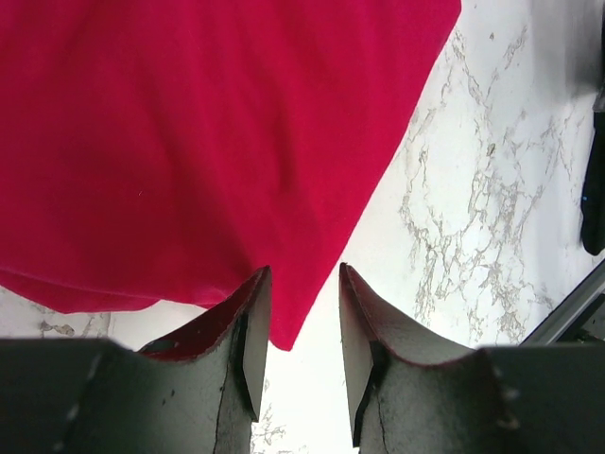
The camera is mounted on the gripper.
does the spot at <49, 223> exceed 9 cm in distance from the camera Yep.
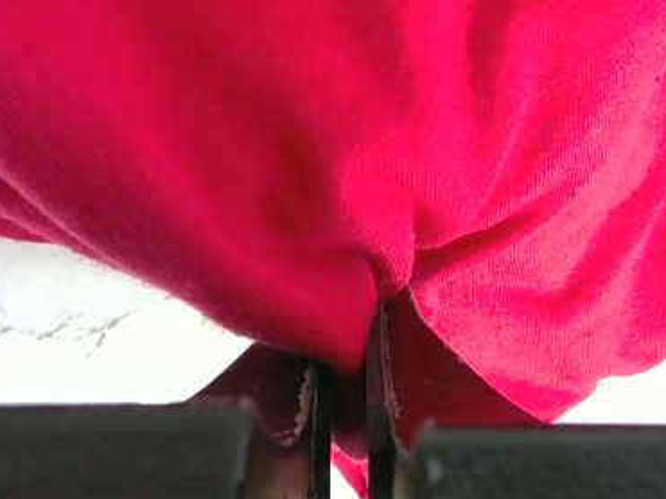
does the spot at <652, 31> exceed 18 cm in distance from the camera Nope.
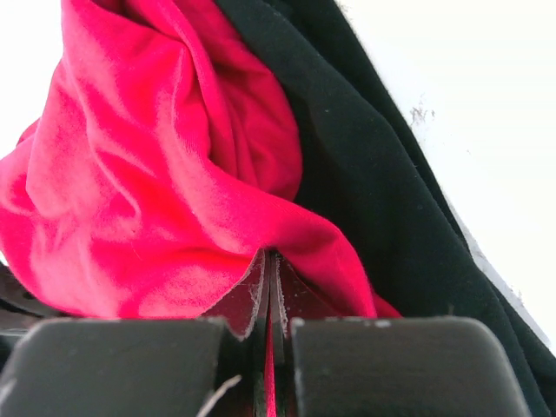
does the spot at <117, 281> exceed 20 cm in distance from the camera Nope.
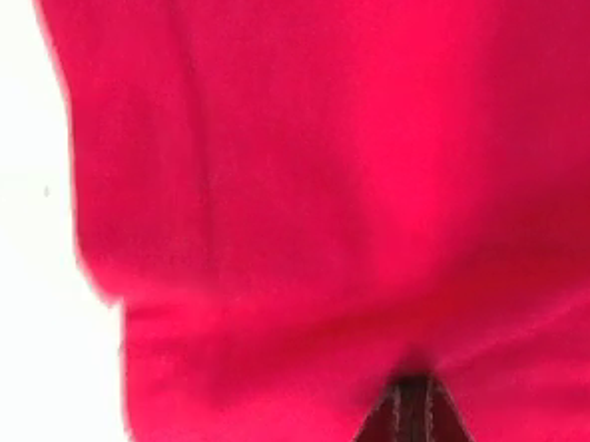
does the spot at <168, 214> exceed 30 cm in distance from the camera Nope.
